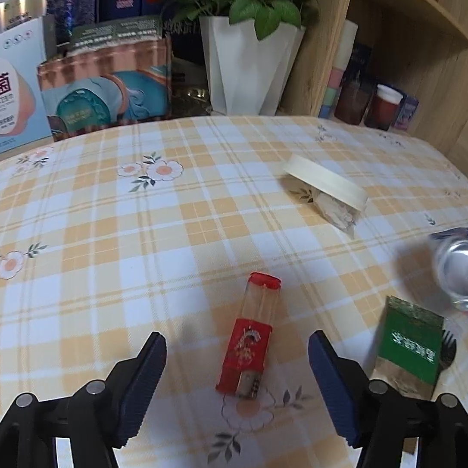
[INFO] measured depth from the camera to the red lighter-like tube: 14.5cm.
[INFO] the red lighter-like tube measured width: 2.2cm.
